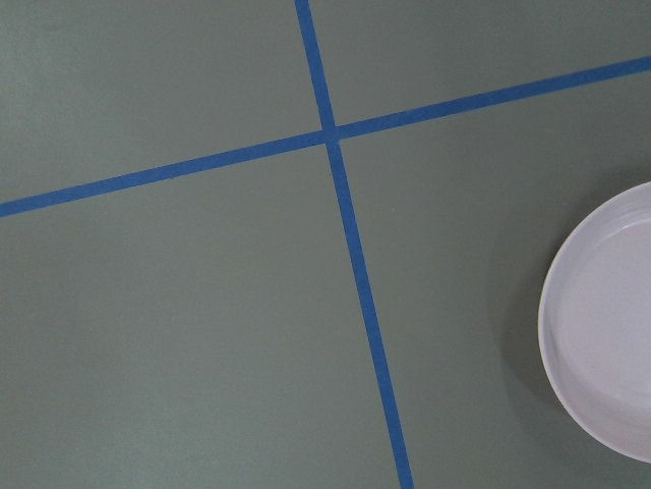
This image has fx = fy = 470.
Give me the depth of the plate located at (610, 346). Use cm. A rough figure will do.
I'd say 34 cm.

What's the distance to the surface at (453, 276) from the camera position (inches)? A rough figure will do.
14 in or so.

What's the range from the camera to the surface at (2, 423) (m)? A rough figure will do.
It's about 0.36 m away.

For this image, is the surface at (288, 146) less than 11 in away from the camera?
No

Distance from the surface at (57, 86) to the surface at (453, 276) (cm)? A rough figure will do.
Roughly 33 cm.

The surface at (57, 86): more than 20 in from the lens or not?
No

